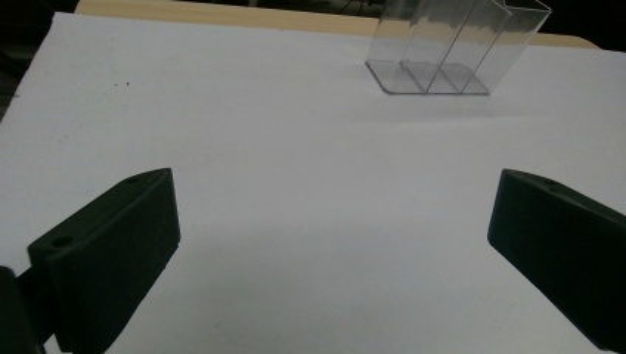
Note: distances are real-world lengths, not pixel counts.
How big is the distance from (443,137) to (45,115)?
29.0 centimetres

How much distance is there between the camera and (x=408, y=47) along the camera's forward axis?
0.287 m

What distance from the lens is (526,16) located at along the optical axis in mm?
281

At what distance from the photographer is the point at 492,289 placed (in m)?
0.184

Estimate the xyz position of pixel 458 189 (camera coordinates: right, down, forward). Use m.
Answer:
(0.105, 0.009, 0.232)

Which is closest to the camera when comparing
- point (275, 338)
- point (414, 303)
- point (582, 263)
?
point (582, 263)

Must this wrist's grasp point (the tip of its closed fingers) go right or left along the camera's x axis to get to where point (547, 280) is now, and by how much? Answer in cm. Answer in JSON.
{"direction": "right", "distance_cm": 4.6}

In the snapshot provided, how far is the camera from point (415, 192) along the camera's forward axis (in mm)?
222

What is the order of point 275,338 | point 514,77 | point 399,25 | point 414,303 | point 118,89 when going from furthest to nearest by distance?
point 514,77 → point 399,25 → point 118,89 → point 414,303 → point 275,338

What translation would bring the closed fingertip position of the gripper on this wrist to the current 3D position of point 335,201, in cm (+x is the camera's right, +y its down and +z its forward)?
(0.5, 1.3, 9.3)

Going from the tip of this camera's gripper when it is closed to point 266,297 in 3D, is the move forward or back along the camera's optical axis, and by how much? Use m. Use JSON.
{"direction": "forward", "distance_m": 0.047}

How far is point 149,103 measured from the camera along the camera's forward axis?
0.229m

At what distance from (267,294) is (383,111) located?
0.184 metres

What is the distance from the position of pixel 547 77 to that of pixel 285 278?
41.2 cm

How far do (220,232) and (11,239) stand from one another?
97mm

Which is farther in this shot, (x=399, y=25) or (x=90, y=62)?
(x=399, y=25)

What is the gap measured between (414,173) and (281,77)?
14.1cm

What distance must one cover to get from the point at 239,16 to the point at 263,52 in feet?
0.426

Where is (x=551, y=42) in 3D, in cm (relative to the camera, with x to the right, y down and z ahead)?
(41.4, -23.5, 55.2)

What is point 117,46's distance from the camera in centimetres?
26.5

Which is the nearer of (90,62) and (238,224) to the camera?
(238,224)

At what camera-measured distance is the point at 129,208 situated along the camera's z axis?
0.218ft

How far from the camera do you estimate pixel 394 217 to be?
0.674 ft

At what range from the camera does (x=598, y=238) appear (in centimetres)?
6.5

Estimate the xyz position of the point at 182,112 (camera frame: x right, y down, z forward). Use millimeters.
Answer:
(-94, -46, 230)

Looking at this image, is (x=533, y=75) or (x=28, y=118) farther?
(x=533, y=75)

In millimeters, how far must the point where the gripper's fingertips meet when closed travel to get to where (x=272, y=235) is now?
83
